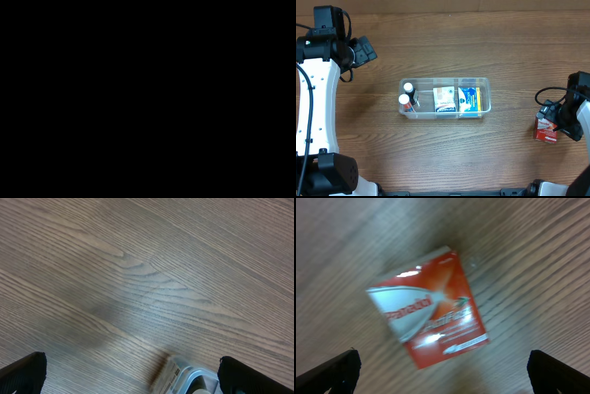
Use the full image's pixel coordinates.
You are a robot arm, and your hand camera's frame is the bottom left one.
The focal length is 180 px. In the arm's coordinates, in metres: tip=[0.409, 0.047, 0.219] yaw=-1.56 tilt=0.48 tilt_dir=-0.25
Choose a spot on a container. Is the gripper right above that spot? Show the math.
Container: at (175, 370)
Where the gripper would land: (114, 318)
Gap right in the image ≈ 0.101 m
Gap up in the image ≈ -0.082 m
Image right, in the arm's axes = (cos(yaw), sin(yaw)) = (cos(-1.56), sin(-1.56)) = (0.011, -1.000)
Image up, in the arm's axes = (-sin(yaw), cos(yaw)) = (1.000, 0.011)
Move = gap right × image right + gap up × image up = 0.101 × (0.011, -1.000) + (-0.082) × (1.000, 0.011) = (-0.081, -0.102) m
Goal = tip + move = (0.409, 0.047) + (-0.081, -0.102) = (0.328, -0.055) m
Length of the move = √((-0.081)² + (-0.102)²) = 0.130 m
Lined up (within 0.02 m)? 0.130 ≥ 0.02, so no
